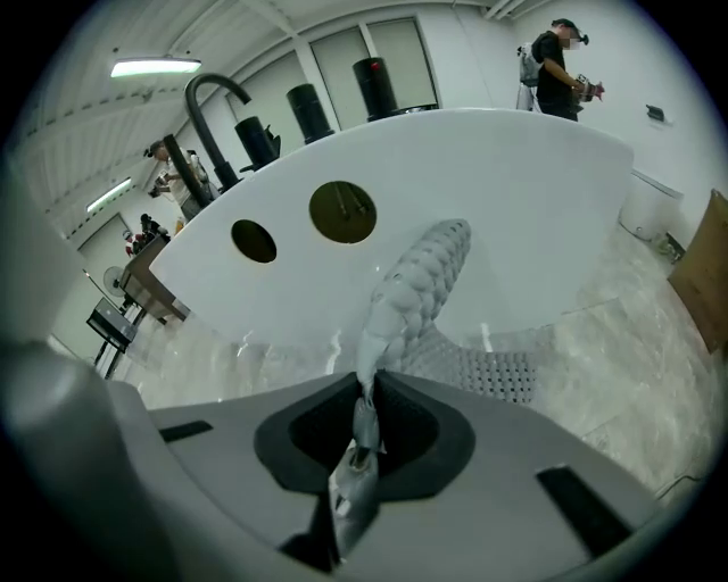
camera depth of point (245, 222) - 272 mm.
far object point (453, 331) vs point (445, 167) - Point (453, 331).
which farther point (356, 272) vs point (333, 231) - Point (356, 272).
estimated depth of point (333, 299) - 410 mm.
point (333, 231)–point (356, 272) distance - 95 mm.
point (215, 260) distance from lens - 352 mm.
